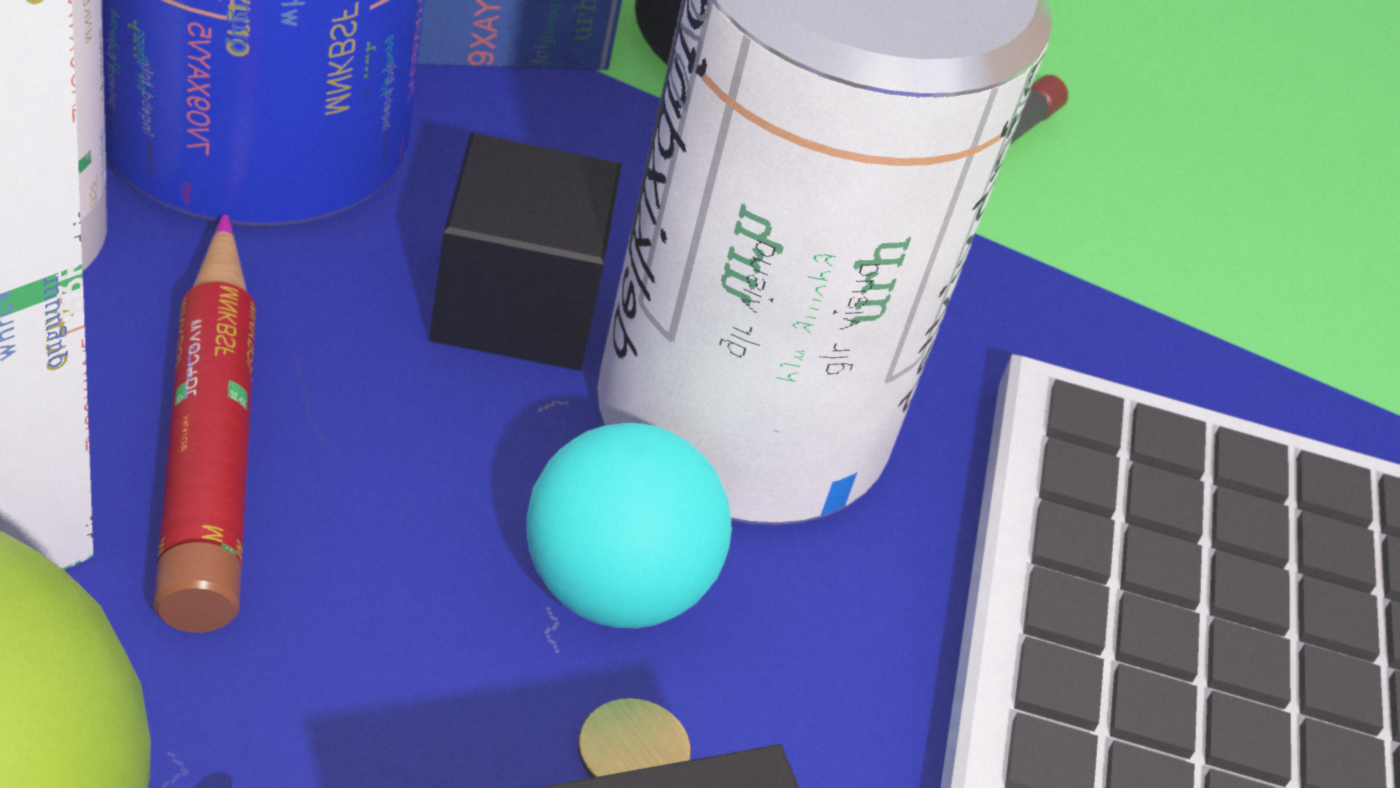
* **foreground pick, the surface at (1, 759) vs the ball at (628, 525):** the surface at (1, 759)
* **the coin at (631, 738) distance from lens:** 37.6 centimeters
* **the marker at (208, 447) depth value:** 38.8 centimeters
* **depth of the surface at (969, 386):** 46.5 centimeters
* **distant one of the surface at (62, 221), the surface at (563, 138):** the surface at (563, 138)
